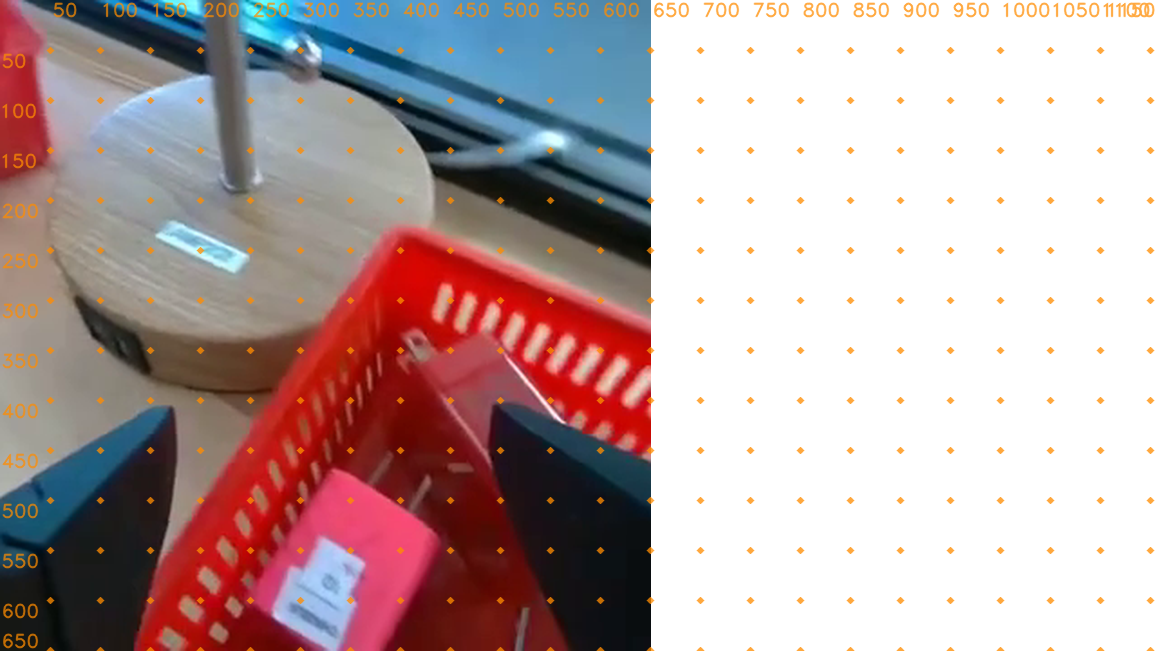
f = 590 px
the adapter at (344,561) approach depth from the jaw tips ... 0.011 metres
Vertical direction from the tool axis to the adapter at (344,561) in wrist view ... Down
